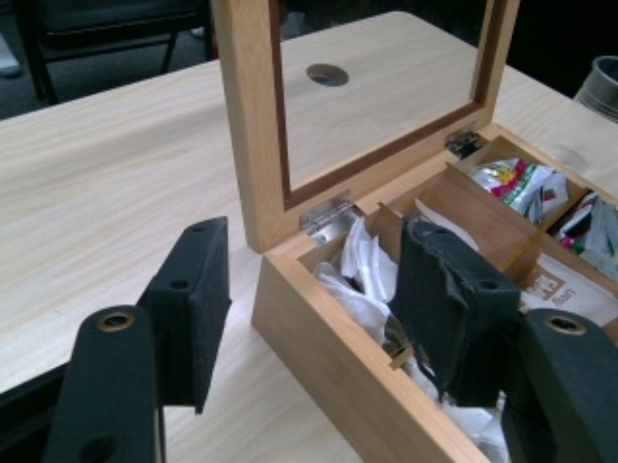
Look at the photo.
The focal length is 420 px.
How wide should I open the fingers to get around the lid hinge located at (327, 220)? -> About 0.7in
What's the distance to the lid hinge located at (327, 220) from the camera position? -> About 9.1in
